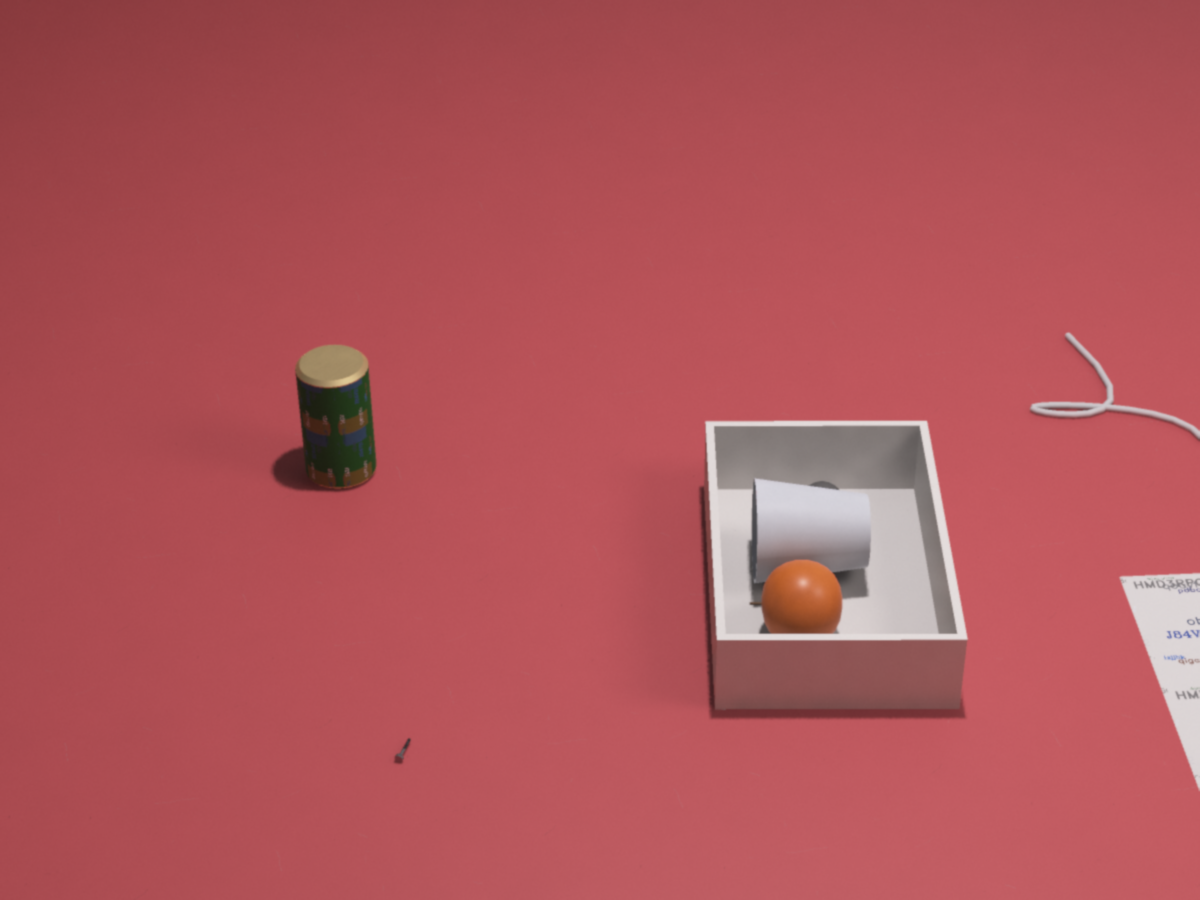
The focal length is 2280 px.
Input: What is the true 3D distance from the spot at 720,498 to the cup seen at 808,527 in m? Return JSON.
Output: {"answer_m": 0.17}
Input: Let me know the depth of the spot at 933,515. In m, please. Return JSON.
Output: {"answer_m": 1.97}
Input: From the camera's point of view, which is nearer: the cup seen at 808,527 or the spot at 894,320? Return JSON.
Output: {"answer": "cup seen at 808,527"}
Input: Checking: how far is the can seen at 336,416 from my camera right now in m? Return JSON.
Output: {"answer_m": 2.06}
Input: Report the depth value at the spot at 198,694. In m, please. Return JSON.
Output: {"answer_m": 1.89}
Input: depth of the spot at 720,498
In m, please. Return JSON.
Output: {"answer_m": 2.09}
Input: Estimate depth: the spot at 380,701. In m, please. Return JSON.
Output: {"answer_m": 1.88}
